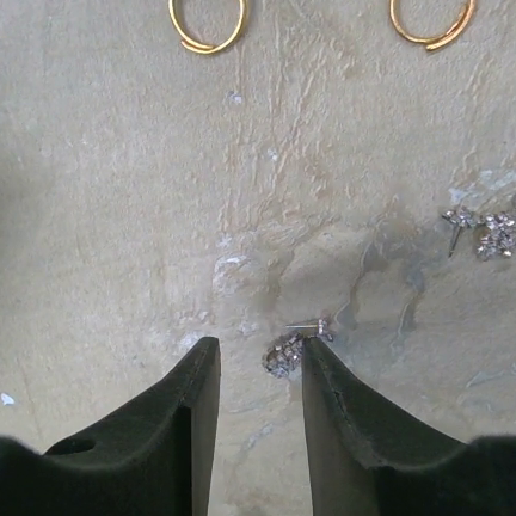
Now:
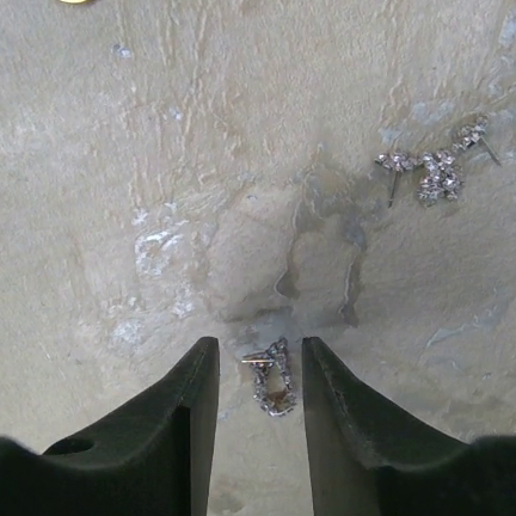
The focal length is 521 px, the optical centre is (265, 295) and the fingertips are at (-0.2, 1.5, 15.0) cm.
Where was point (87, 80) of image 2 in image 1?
[200, 118]
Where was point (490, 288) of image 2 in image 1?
out of view
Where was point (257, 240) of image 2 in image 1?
[326, 273]
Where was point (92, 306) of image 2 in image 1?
[166, 315]
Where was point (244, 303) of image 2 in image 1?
[304, 328]
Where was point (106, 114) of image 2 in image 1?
[211, 148]
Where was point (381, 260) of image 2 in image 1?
[435, 304]
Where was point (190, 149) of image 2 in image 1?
[280, 187]
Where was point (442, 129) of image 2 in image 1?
[505, 195]
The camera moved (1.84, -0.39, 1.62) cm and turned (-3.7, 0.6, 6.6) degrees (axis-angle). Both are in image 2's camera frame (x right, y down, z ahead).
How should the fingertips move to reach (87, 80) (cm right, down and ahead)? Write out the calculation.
Same point in image 1: (200, 118)
Lens distortion: small
With the camera's turn undone = (200, 118) rotated by (3.7, -0.6, -6.6) degrees = (170, 89)
Disparity in x = 170 - 87 = 83 px
Pixels from centre = 170 - 265 = -95 px
Depth = (focal length · move right - pixels from centre · move ahead) / disparity = (521 · 1.84 - (-95) · 1.62) / 83 = (958.64 - (-153.9)) / 83 = 1112.54 / 83 = 13.4 cm
Right of the camera = (x - centre x) · depth / focal length = (87 - 265) · 13.4 / 521 = -4.6 cm
Down from the camera = (y - centre y) · depth / focal length = (80 - 295) · 13.4 / 521 = -5.5 cm
Offset = (right, down, depth) - fingertips = (-4.6, -5.5, 13.4) - (-0.2, 1.5, 15.0) = (-4.4, -7.0, -1.6) cm
Between the fingers? no
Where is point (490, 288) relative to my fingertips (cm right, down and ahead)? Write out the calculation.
Same point in image 1: out of view, so can't triangulate
Depth by eye ≈ 15.1 cm
Right of the camera = (x - centre x) · depth / focal length = (490 - 265) · 15.1 / 521 = 6.5 cm
Down from the camera = (y - centre y) · depth / focal length = (288 - 295) · 15.1 / 521 = -0.2 cm
Offset = (right, down, depth) - fingertips = (6.5, -0.2, 15.1) - (-0.2, 1.5, 15.0) = (6.7, -1.7, 0.1) cm
Between the fingers? no
